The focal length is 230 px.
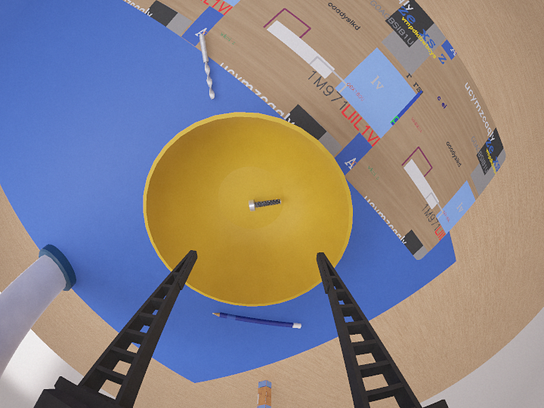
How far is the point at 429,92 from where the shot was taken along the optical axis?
181mm

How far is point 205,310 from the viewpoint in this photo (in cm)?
28.9

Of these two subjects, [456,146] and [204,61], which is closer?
[204,61]

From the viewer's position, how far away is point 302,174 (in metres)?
0.201

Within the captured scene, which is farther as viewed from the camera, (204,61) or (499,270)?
(499,270)

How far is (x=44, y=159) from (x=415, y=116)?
0.477m

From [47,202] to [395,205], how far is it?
1.585 feet

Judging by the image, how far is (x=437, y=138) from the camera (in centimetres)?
19.9

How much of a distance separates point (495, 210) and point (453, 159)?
136.9 centimetres

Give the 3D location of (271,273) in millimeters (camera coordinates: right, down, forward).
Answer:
(0, 68, 218)

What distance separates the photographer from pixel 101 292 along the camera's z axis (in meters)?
0.291

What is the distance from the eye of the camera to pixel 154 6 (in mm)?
152

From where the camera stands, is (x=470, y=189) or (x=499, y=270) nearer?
(x=470, y=189)

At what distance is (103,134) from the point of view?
201mm

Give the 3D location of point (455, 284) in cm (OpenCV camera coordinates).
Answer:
(124.0, 54.2, 113.1)

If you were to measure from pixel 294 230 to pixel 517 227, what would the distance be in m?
1.927

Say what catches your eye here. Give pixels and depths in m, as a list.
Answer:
- bowl (221, 220): 0.230 m
- pen (258, 320): 0.286 m
- bolt (262, 203): 0.217 m

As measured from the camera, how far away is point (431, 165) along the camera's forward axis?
21.0cm
